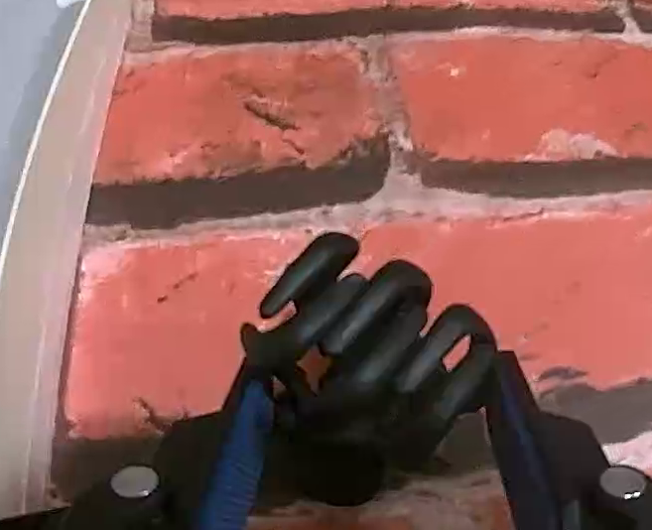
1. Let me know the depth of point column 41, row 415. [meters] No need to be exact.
About 0.13 meters.
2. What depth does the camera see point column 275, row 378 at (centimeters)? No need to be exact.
About 11 centimeters.
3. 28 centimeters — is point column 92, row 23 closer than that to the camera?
Yes.
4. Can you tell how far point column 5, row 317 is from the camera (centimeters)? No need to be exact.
About 12 centimeters.
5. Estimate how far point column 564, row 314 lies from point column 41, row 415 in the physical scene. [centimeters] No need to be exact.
About 13 centimeters.
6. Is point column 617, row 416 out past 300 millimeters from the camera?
No.
